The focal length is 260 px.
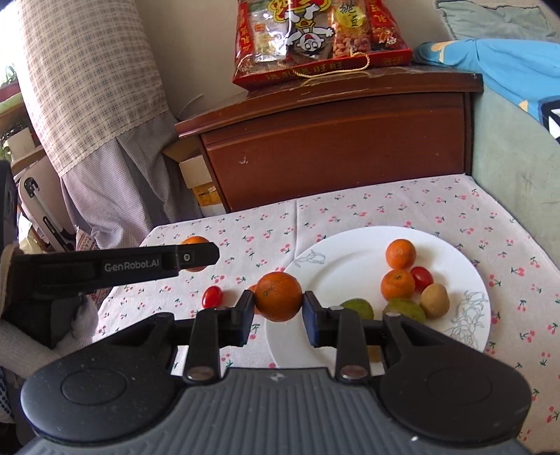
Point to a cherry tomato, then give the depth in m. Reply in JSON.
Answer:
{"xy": [421, 278], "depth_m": 0.201}

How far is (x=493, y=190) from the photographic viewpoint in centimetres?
28.0

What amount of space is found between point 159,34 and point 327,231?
2.729 ft

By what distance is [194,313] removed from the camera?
0.900 ft

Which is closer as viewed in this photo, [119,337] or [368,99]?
[119,337]

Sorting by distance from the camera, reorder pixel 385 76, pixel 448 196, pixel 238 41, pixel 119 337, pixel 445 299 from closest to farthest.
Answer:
pixel 119 337
pixel 445 299
pixel 385 76
pixel 448 196
pixel 238 41

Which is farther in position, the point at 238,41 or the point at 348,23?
the point at 238,41

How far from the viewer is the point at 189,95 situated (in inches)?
28.68

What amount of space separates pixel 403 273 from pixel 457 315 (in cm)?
6.3

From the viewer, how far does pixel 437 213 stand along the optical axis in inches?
11.30

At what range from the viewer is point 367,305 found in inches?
7.49

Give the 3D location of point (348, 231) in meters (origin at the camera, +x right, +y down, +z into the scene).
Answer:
(0.081, -0.004, 0.287)

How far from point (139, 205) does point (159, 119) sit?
23.8cm

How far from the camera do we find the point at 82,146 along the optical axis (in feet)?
1.480

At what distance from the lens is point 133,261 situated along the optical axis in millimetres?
114

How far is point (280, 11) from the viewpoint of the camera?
15.51 inches

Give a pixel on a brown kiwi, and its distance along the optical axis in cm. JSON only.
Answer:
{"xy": [434, 300], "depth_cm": 17.4}

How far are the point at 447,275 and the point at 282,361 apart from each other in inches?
6.62

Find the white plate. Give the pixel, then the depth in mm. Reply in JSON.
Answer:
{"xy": [350, 241], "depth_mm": 278}

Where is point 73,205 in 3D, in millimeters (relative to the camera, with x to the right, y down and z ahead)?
(-550, -81, 545)
